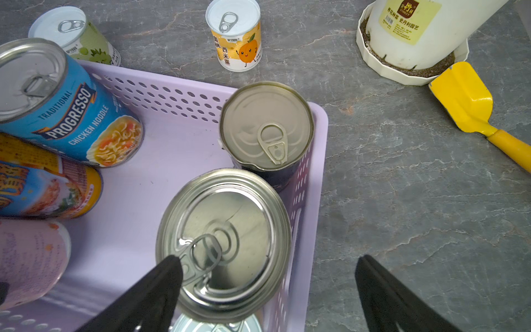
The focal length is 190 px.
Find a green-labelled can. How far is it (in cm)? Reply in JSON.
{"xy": [63, 25], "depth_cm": 25.2}
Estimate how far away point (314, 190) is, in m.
0.157
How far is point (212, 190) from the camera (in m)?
0.129
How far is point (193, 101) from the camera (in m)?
0.212
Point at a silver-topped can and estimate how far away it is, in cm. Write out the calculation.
Pixel: (266, 123)
Edges: (224, 104), (305, 152)
Size in the image = √((305 - 224)² + (152 - 104)²) = 94 px
Real size ≈ 7.4 cm
Depth = focal length × real size / size in the image = 190 × 7.4 / 94 = 15.0 cm
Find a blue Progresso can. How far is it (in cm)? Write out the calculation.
Pixel: (59, 109)
Edges: (49, 149), (81, 66)
Size in the image = √((81 - 49)² + (149 - 66)²) = 89 px
Real size ≈ 8.4 cm
Depth = focal length × real size / size in the image = 190 × 8.4 / 89 = 17.9 cm
